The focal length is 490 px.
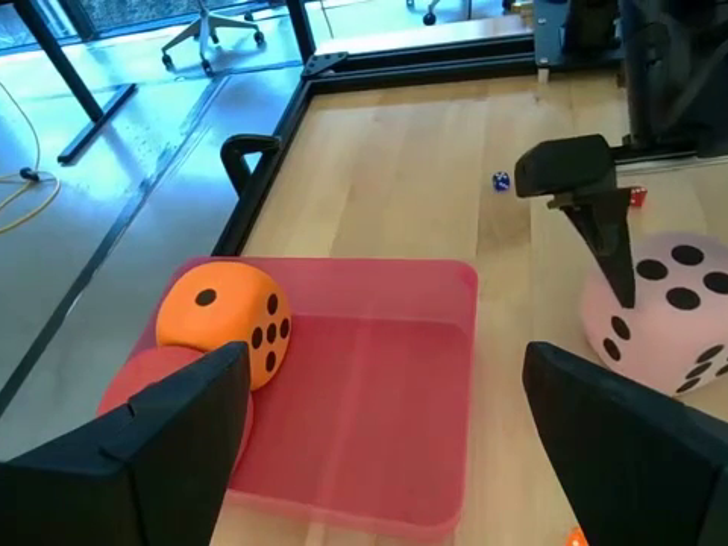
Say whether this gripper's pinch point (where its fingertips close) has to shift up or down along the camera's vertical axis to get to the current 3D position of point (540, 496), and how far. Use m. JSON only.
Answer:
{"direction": "down", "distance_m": 0.120}

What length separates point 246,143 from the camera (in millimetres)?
641

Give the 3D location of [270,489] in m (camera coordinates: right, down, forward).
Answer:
(-0.067, 0.155, 0.346)

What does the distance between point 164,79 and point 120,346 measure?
2.212 metres

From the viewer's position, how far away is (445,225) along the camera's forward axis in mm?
494

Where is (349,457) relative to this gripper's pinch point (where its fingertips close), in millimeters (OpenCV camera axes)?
(-15, 112, 241)

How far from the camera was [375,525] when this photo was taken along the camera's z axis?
0.313m

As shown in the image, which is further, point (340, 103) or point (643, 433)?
point (340, 103)

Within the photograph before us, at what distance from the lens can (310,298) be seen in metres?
0.437

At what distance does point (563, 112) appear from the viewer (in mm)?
588

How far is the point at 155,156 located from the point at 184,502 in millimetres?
2730

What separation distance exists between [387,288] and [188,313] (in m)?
0.168

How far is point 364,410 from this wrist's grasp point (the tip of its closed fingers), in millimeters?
277

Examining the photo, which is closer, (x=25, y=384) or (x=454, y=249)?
(x=454, y=249)

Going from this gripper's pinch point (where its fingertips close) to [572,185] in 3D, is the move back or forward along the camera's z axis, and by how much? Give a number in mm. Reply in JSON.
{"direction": "forward", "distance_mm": 171}

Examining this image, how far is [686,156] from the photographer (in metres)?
0.290

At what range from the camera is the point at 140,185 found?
2.331 m

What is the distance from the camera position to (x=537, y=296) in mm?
413

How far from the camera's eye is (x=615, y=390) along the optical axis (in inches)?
3.24

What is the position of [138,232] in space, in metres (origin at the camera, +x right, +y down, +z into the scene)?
(-0.979, -0.174, 2.077)

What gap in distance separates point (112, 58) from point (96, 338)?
2.856 meters

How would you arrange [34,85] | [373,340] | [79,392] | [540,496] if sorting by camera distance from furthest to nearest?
[34,85] > [79,392] > [373,340] > [540,496]

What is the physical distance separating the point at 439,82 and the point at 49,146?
9.746 ft

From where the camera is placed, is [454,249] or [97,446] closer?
[97,446]

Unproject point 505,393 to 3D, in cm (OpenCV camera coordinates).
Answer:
(10.2, 8.8, 36.2)

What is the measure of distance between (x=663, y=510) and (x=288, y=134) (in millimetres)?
662

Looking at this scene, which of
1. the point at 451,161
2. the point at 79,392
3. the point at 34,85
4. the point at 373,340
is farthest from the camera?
the point at 34,85
